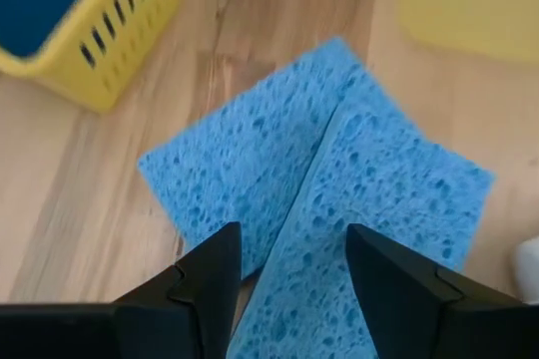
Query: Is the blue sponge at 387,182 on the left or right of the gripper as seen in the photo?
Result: right
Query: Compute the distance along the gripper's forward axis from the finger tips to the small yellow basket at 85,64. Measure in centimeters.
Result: about 3.7 cm
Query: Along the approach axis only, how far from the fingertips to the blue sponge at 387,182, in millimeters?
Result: about 14 mm
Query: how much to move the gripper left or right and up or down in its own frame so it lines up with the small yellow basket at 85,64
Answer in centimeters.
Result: left: 8.2 cm, then up: 5.6 cm
